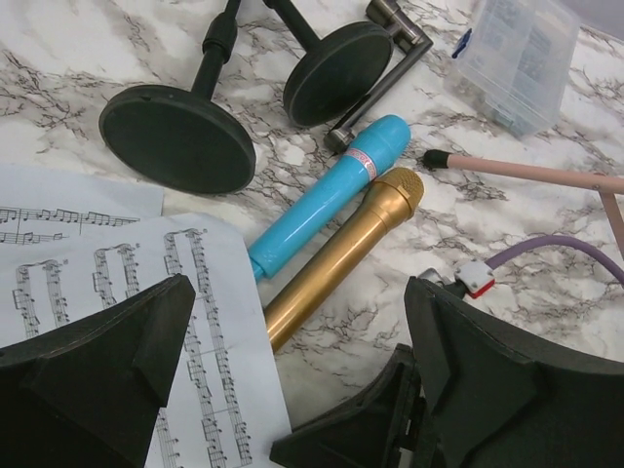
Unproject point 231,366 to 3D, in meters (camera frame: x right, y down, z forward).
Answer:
(-0.062, 0.095, 0.283)

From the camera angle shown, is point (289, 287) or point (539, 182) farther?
point (539, 182)

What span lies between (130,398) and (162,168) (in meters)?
0.23

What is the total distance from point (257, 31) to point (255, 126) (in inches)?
4.36

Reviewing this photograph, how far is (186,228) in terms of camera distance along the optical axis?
0.31 meters

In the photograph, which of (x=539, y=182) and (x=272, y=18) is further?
(x=539, y=182)

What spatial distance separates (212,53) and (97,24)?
0.396 feet

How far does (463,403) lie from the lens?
0.09m

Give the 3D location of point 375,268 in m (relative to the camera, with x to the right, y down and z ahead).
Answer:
(0.058, 0.029, 0.367)

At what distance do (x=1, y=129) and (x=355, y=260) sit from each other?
0.30m

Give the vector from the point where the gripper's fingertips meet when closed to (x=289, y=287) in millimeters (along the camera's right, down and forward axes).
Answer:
(-14, 20, 162)

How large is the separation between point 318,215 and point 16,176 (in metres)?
0.24

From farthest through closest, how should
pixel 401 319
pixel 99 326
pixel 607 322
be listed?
pixel 607 322 → pixel 401 319 → pixel 99 326

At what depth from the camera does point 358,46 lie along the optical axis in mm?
300

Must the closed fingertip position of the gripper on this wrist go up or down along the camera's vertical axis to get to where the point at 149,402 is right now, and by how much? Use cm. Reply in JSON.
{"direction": "down", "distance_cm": 2.9}

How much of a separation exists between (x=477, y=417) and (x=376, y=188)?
10.93 inches

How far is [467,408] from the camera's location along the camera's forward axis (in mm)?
91

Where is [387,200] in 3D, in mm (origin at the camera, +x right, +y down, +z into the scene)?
(64, -34, 341)

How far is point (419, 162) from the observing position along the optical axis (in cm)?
41.5

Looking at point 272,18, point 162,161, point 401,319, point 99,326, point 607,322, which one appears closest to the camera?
point 99,326

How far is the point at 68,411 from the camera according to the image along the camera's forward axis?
0.07m

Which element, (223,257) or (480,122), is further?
(480,122)

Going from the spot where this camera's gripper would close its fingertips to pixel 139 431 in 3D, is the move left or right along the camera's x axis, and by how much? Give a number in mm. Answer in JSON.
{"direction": "left", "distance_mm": 41}

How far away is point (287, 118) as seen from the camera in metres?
0.38

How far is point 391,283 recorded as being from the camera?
0.37 meters

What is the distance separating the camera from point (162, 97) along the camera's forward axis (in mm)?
230

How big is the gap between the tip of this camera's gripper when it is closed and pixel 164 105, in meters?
0.16
